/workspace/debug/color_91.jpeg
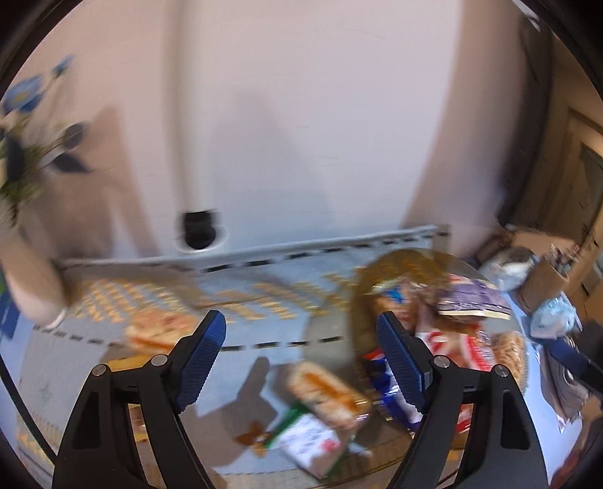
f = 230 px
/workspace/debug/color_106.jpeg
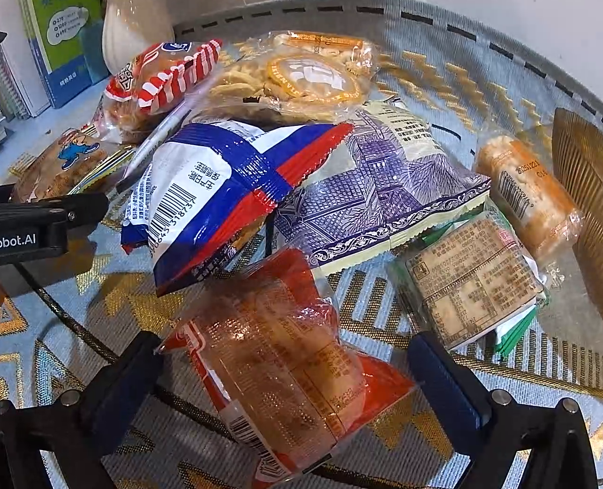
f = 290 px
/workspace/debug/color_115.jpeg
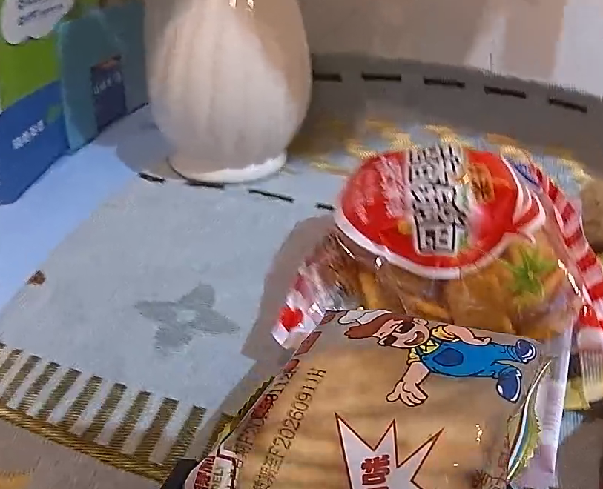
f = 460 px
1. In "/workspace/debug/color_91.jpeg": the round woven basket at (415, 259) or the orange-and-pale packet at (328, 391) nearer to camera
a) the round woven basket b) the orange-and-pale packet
b)
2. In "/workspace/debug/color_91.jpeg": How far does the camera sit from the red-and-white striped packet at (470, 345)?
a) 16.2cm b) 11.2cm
a)
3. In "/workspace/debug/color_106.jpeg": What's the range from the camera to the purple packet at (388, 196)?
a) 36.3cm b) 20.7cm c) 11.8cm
c)
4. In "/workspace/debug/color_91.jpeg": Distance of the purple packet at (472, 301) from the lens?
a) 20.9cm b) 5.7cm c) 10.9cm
a)
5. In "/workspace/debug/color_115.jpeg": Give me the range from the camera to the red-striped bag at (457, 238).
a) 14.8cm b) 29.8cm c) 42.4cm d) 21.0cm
a)
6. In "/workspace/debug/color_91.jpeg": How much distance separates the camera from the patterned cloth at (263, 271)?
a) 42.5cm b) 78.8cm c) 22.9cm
c)
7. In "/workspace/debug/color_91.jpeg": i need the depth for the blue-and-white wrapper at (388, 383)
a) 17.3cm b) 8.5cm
a)
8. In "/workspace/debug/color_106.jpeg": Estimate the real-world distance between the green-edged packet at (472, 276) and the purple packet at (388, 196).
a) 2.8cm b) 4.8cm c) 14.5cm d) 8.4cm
b)
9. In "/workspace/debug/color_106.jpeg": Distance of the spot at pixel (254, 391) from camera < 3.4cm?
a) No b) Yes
a)
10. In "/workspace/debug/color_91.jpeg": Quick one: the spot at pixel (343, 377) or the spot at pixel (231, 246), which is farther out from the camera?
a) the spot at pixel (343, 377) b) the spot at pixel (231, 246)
b)
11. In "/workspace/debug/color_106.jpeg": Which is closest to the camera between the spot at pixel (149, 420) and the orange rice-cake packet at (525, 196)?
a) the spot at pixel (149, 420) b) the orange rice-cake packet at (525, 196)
a)
